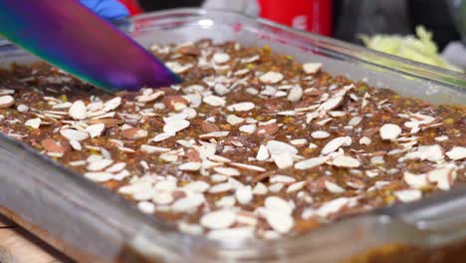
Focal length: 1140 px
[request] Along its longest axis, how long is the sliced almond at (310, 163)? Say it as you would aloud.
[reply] Eighteen millimetres.
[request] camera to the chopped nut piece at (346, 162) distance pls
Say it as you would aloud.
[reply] Six hundred thirty-six millimetres.
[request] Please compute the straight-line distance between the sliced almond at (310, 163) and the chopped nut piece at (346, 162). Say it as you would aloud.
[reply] Twenty millimetres.
